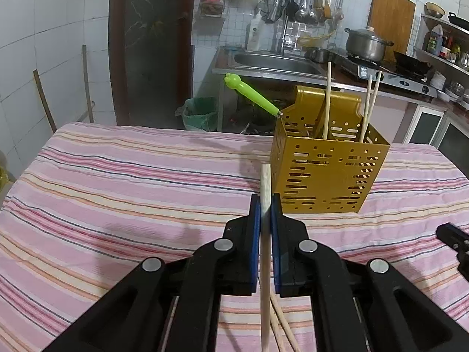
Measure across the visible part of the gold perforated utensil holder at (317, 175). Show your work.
Actual size: about 18.1 cm
Edge pixels: (319, 212), (339, 92)
Apparent size = sqrt((339 - 319)^2 + (212 - 92)^2) = 122 px
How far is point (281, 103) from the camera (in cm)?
115.1
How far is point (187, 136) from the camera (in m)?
0.443
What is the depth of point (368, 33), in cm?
108.8
